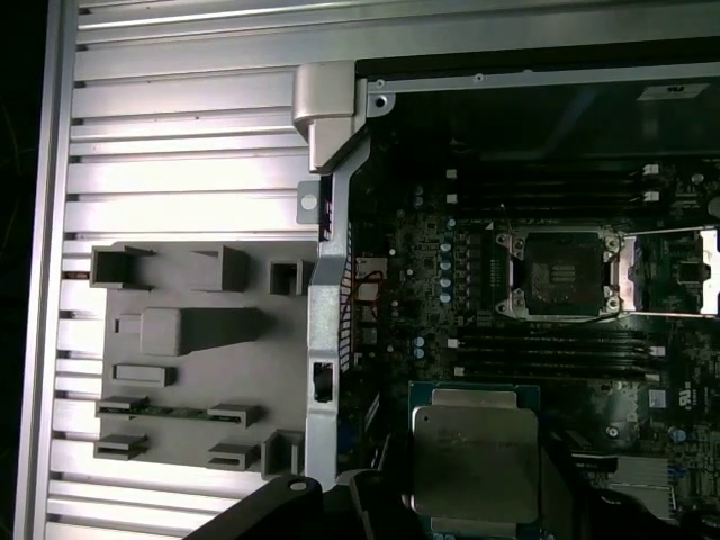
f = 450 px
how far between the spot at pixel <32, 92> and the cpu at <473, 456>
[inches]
57.8 in
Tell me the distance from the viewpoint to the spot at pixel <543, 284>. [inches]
13.4 in
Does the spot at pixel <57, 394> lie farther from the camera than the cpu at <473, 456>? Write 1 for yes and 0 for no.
1
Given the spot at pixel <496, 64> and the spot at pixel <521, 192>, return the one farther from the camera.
the spot at pixel <521, 192>
